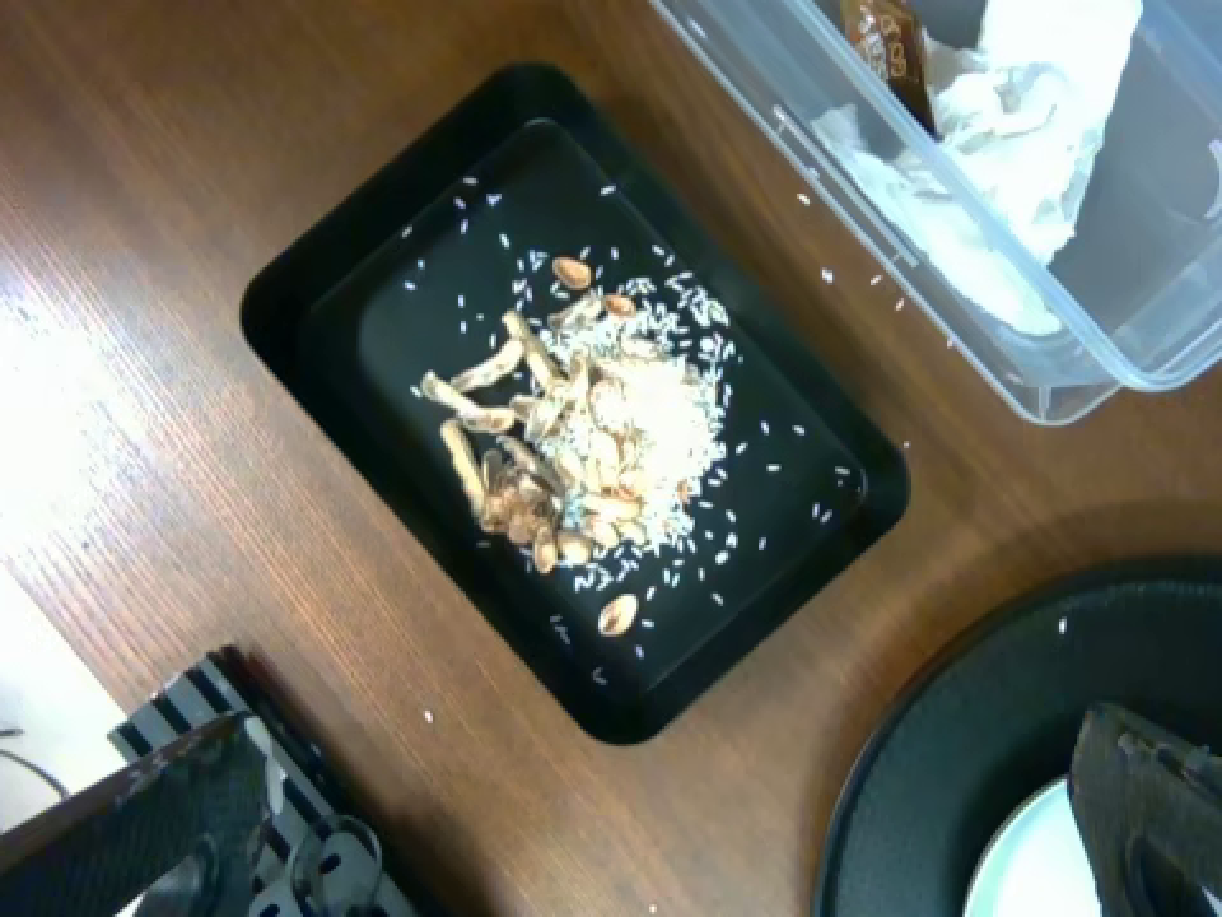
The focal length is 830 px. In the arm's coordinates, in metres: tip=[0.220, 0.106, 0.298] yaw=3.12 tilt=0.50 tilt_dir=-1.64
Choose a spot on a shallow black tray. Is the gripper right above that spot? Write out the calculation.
Shallow black tray: at (375, 306)
Where the gripper would land: (659, 557)
Error right in the picture ≈ -0.142 m
Error up in the picture ≈ 0.121 m
Picture right, in the arm's axes = (cos(yaw), sin(yaw)) = (cos(3.12), sin(3.12)) = (-1.000, 0.022)
Picture up, in the arm's axes = (-sin(yaw), cos(yaw)) = (-0.022, -1.000)
Move = error right × picture right + error up × picture up = -0.142 × (-1.000, 0.022) + 0.121 × (-0.022, -1.000) = (0.139, -0.124) m
New position = tip + move = (0.220, 0.106) + (0.139, -0.124) = (0.359, -0.018) m
Length of the move = √(0.139² + (-0.124)²) = 0.186 m
Lined up (within 0.02 m)? 0.186 ≥ 0.02, so no
